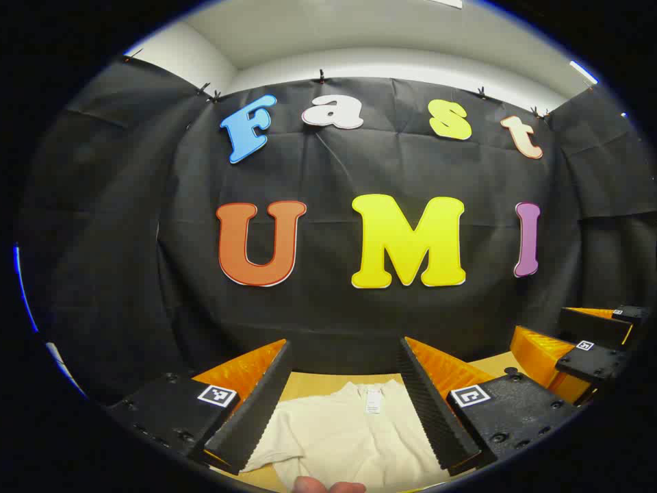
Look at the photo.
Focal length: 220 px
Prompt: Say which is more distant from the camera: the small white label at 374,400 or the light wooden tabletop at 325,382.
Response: the light wooden tabletop

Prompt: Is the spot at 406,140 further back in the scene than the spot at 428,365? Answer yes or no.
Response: yes

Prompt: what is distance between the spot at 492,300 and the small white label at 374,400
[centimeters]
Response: 49.1 cm

